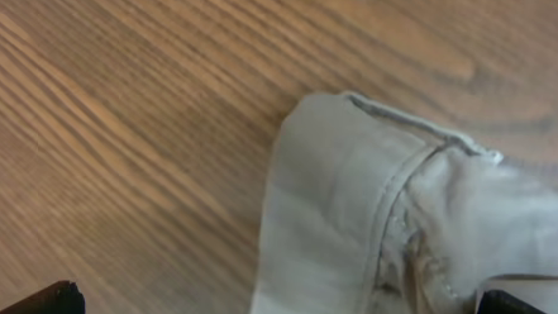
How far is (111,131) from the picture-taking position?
20.9cm

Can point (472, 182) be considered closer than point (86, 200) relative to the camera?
Yes

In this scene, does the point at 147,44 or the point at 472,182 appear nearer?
the point at 472,182

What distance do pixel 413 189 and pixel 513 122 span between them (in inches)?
2.37

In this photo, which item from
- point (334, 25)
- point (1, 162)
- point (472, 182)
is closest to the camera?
point (472, 182)

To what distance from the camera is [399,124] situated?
0.186 m

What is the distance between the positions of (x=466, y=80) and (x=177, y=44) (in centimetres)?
13.9

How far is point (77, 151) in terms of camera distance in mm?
211

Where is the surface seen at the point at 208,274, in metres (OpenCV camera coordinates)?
(-0.033, 0.055, 0.193)

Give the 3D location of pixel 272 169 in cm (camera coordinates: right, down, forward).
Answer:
(-0.3, 0.6, 19.1)

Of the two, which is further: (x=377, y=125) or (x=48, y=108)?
(x=48, y=108)

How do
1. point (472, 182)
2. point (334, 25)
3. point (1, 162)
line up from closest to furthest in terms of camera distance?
point (472, 182) → point (334, 25) → point (1, 162)

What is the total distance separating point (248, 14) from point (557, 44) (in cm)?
14.2

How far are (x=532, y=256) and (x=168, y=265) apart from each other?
0.157m

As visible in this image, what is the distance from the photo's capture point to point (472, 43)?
0.610 ft

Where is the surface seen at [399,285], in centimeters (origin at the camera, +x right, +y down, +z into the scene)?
(4.8, 5.1, 16.2)

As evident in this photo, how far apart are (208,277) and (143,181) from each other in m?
0.057

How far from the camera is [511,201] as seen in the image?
0.166 metres

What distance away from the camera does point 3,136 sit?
21.9 centimetres

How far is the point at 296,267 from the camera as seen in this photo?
0.180 m

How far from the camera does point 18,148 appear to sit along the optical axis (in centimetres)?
21.6

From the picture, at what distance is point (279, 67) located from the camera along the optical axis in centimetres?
19.9

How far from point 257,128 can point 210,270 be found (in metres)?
0.070
